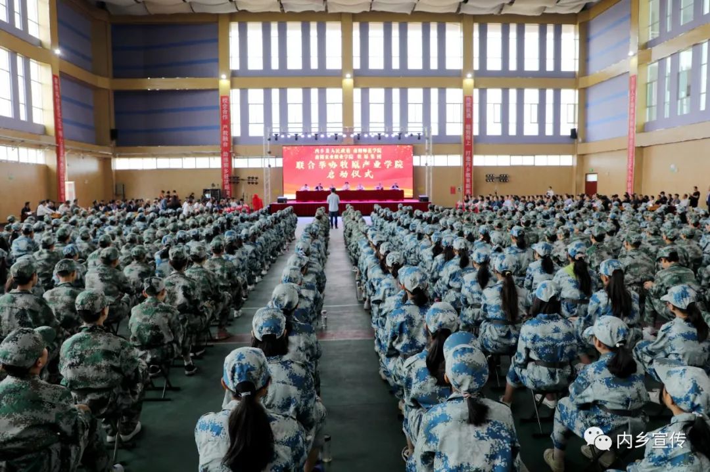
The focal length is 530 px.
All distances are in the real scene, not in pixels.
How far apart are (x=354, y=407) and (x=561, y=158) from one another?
2860cm

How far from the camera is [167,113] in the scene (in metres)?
29.4

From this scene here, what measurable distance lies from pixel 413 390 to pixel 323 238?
31.4ft

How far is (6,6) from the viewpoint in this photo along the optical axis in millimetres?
19797

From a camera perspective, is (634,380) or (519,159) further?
(519,159)

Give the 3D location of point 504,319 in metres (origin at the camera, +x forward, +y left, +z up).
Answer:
(4.79, -1.35, -0.75)

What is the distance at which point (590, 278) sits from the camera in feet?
17.8

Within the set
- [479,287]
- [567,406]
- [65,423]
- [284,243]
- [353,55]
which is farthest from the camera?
[353,55]

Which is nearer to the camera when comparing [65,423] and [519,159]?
[65,423]

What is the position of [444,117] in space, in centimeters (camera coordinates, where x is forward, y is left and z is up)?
(2938, -493, 659)

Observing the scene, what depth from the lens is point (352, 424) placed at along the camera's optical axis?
4438 millimetres

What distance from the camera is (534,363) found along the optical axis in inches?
157

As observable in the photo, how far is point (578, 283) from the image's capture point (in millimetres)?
5438

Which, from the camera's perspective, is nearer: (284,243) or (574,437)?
(574,437)

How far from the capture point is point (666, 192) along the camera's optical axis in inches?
874

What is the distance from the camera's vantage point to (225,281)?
7.23 meters

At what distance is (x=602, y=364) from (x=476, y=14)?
2846 cm

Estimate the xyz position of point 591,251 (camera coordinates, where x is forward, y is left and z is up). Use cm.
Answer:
(770, -344, -23)

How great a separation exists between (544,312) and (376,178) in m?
24.5

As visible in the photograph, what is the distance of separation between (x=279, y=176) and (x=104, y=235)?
22.1 meters

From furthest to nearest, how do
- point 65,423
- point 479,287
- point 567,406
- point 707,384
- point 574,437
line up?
point 479,287, point 574,437, point 567,406, point 65,423, point 707,384

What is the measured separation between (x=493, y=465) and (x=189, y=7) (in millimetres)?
28975

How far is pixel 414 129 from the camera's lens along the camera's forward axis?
2897 centimetres
